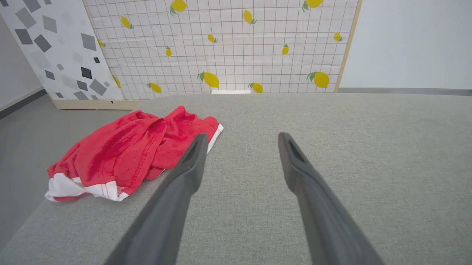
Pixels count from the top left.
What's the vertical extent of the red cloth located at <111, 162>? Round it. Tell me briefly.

As it sits, the red cloth located at <111, 162> is 0.05 meters tall.

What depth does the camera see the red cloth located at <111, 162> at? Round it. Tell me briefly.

The depth of the red cloth located at <111, 162> is 0.26 meters.

